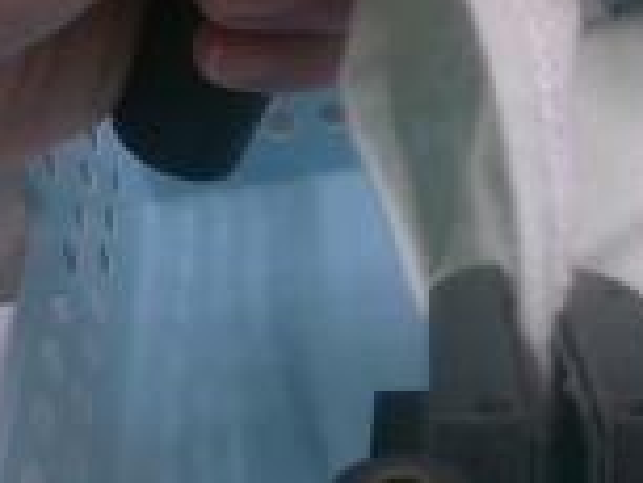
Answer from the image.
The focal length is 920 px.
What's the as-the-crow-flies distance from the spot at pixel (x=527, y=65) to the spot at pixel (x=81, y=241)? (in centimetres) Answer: 15.0 centimeters.
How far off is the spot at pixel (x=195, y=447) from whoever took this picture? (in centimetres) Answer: 21.5 centimeters.
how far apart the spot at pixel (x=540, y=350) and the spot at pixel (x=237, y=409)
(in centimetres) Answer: 13.9 centimeters.
